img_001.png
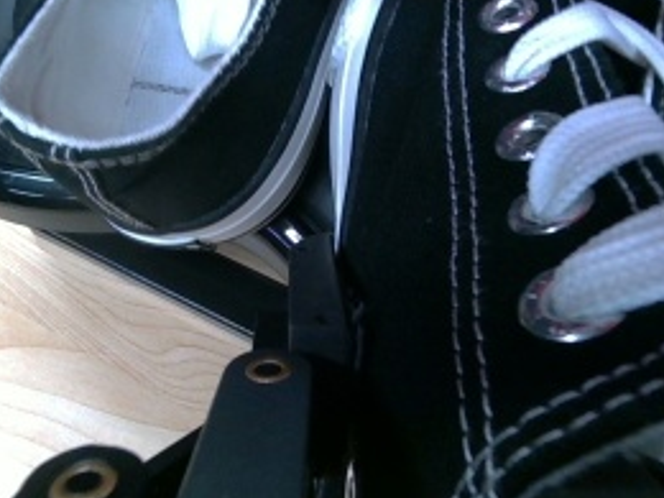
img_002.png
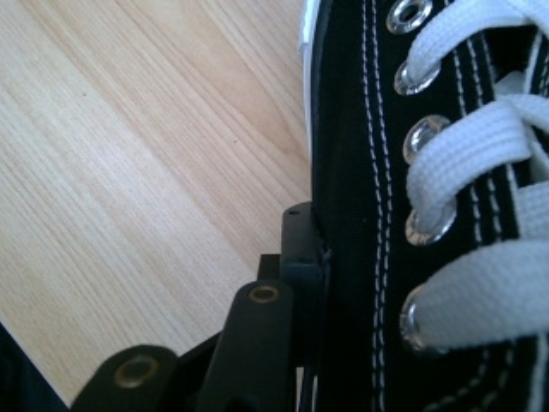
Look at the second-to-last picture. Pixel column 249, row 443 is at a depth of 2.4 in.
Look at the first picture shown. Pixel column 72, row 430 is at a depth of 9.8 in.
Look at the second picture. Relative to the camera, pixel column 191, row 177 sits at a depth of 5.3 in.
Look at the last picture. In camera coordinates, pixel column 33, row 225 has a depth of 5.7 in.
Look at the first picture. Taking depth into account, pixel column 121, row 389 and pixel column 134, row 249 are 2.7 in apart.
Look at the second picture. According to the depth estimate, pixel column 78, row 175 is 5.6 in from the camera.
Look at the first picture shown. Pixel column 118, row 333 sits 10.6 in from the camera.
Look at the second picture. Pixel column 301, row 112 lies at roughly 5.2 in from the camera.
